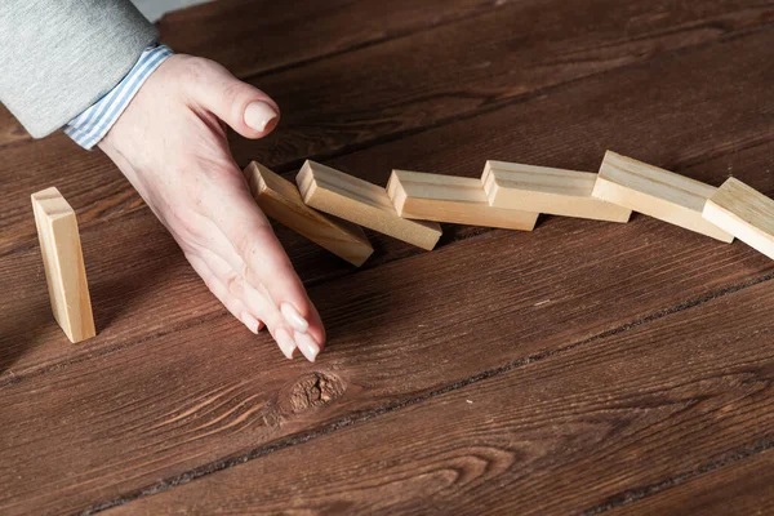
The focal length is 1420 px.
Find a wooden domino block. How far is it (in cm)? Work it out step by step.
Pixel: (63, 265)
Opposite edges: (47, 188), (80, 341)
Apparent span = sqrt((80 - 47)^2 + (341 - 188)^2) = 157 px
Physical span ≈ 7.3 cm
Distance = focal length * physical span / apparent span = 1420 * 7.3 / 157 = 66.0 cm
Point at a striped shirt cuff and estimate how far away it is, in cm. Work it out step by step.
Pixel: (115, 99)
Opposite edges: (75, 142), (165, 45)
Apparent span = sqrt((165 - 75)^2 + (142 - 45)^2) = 132 px
Physical span ≈ 7.1 cm
Distance = focal length * physical span / apparent span = 1420 * 7.1 / 132 = 76.4 cm
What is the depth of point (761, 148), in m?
0.794
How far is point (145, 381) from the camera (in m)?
0.670
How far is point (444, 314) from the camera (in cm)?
69.7
